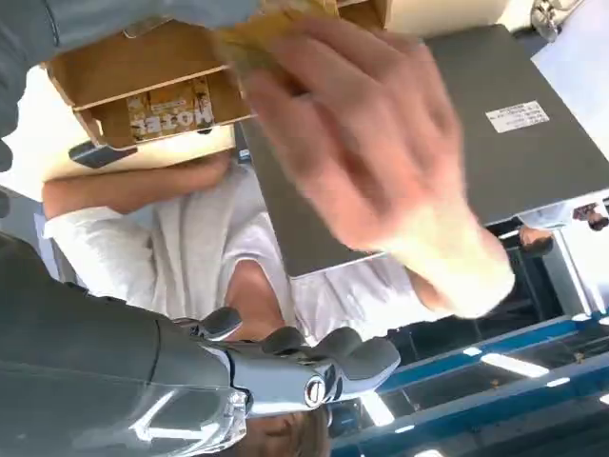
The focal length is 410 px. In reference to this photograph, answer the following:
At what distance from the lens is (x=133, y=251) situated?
23.61 inches

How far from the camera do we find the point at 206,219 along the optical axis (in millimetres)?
659

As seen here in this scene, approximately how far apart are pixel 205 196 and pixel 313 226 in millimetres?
351

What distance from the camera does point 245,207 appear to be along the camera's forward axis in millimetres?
677

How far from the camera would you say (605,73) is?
0.528 meters

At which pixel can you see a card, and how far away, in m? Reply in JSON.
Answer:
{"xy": [170, 109], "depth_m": 0.263}

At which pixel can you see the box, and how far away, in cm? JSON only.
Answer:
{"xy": [123, 66], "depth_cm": 24.1}

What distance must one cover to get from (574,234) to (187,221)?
5.426 meters

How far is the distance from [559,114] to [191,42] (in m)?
0.400

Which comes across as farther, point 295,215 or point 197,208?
point 197,208

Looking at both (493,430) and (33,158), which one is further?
(493,430)

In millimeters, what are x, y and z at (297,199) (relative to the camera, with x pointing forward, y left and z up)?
(400, 7, 28)

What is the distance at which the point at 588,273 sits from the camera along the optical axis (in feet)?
15.987

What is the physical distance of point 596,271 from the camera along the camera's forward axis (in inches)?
191.94

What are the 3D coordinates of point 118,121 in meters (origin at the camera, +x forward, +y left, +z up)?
(0.259, 0.119, 0.069)

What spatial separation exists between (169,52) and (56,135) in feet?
1.029

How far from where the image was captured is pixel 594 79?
54.5 cm

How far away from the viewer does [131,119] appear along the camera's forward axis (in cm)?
26.0

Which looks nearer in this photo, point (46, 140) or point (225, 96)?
point (225, 96)
